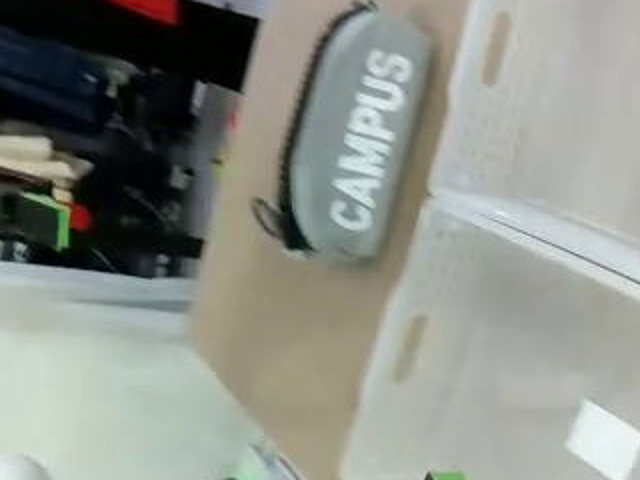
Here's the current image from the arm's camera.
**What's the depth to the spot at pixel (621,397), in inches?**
16.4

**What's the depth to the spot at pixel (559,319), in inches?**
18.3

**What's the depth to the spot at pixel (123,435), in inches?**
75.2

